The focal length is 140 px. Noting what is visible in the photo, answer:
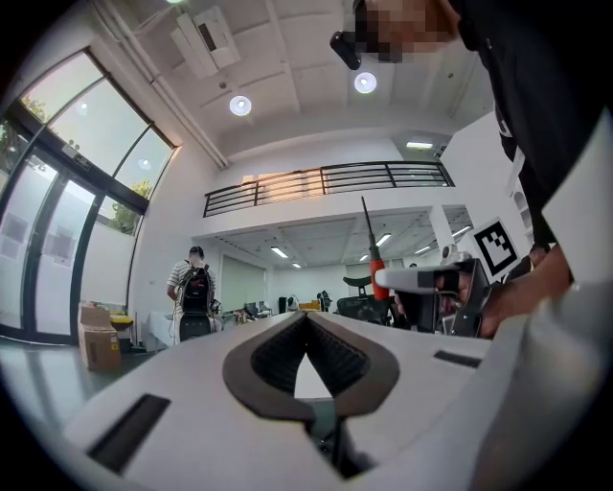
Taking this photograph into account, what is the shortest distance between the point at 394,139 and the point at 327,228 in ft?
11.861

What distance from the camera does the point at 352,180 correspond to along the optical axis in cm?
293.1

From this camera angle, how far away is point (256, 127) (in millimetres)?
3745

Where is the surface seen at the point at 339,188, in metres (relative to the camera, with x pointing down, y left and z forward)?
(-1.164, -0.724, 2.943)

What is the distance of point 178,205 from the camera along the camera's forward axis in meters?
2.587

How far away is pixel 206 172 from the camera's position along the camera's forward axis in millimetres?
3373

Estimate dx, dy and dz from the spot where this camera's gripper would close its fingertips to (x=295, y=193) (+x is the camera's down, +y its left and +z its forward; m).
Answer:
(-1.131, 0.233, 2.933)

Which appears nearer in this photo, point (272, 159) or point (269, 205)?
point (269, 205)

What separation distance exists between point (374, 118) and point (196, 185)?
5.308m

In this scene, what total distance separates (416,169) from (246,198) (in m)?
4.155

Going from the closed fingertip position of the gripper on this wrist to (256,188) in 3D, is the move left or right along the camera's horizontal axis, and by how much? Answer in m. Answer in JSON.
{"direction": "left", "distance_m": 1.182}

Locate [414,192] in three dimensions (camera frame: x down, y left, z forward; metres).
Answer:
(-1.003, -2.158, 2.392)

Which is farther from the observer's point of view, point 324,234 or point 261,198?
point 324,234

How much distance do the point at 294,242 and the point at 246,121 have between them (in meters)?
4.053

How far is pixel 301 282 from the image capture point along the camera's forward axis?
7.273 meters

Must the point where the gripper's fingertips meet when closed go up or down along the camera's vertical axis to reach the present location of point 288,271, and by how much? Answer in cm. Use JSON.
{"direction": "down", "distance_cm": 149.7}

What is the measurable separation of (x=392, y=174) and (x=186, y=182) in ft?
15.974

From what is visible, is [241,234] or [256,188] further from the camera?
[241,234]

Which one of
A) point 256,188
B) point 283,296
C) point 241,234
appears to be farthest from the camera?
point 283,296

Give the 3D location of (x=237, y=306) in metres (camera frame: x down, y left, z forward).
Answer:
(2.278, 2.450, 4.619)

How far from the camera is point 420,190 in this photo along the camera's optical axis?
2.378m

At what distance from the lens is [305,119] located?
3.539 metres

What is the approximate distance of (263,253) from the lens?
218.50 inches

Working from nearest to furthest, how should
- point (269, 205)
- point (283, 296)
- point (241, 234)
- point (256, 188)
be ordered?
point (269, 205) → point (256, 188) → point (241, 234) → point (283, 296)

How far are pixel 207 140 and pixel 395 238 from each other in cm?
653.5

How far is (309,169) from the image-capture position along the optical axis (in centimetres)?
307.8

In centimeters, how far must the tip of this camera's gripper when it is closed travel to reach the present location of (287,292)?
764.9
